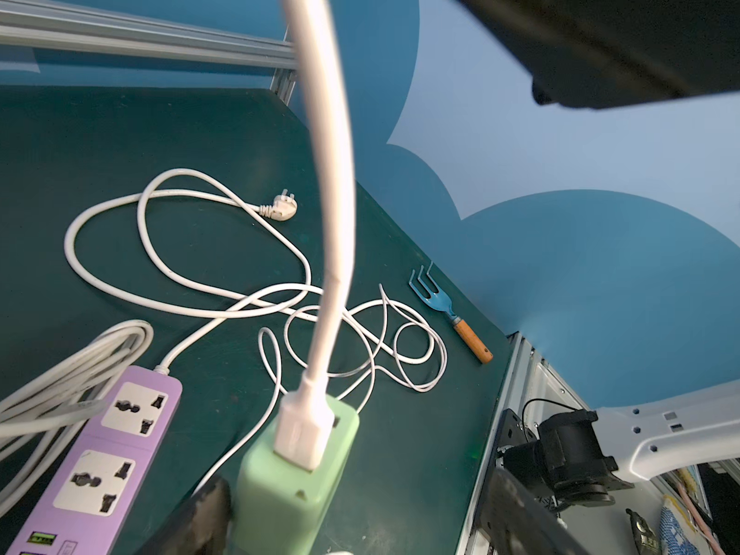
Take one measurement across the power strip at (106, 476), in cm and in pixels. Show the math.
Physical span ≈ 5.2 cm
Opposite edges: (68, 452), (136, 494)
Span in pixels = √((136 − 68)² + (494 − 452)²) = 80 px
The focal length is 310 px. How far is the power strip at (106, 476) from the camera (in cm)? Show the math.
Depth = focal length × physical span / span in pixels = 310 × 5.2 / 80 = 20.1 cm
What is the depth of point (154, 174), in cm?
38.3
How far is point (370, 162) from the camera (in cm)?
63.9
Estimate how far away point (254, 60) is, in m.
0.505
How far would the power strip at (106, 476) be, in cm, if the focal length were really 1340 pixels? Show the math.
Depth = focal length × physical span / span in pixels = 1340 × 5.2 / 80 = 87.1 cm
